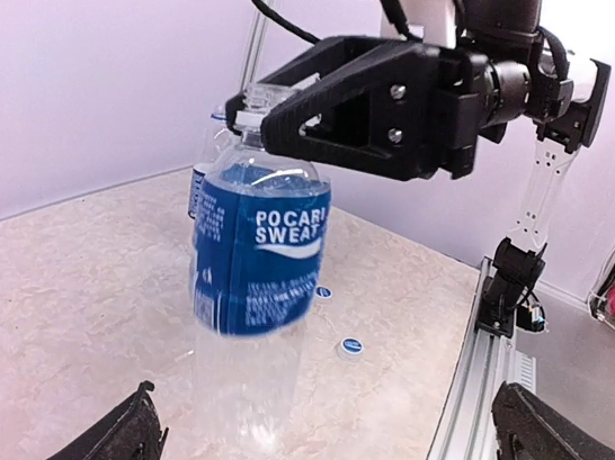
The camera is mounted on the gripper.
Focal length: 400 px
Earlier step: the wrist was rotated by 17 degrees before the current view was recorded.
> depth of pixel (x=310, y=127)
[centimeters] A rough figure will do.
18
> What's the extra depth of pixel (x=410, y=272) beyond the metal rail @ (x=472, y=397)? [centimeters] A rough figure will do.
27
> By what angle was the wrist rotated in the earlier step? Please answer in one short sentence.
The wrist was rotated by 17 degrees.
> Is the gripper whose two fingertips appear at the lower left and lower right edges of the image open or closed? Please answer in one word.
Open
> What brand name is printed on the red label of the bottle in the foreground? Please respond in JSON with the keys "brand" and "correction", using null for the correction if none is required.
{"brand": "Pocari Sweat", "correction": "The label is blue, not red."}
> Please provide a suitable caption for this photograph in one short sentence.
A black robotic gripper grasps a Pocari Sweat bottle near its top at a marbled table.
